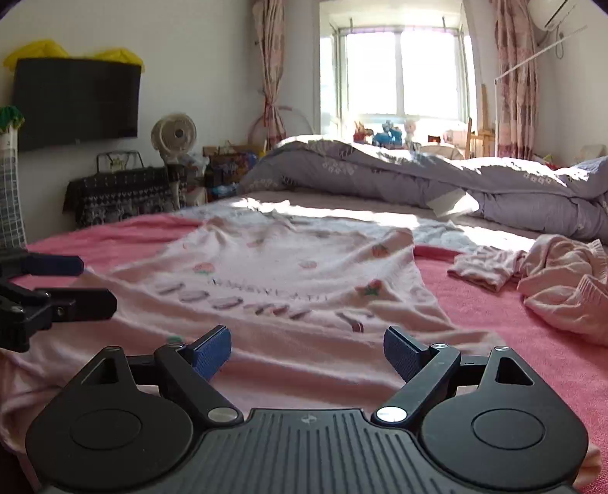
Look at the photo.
Checking: how far is the fan from my camera right now?
4.7 feet.
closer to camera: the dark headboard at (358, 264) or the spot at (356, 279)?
I can't tell, because I don't see any dark headboard.
Compare the depth of the spot at (331, 99) and the spot at (356, 354). Which is farther?
The spot at (331, 99).
What distance is the grey quilt at (418, 178) from the camera at?
3.0 feet.
Work out which of the spot at (376, 60) and the spot at (162, 137) is closer to the camera.
The spot at (162, 137).
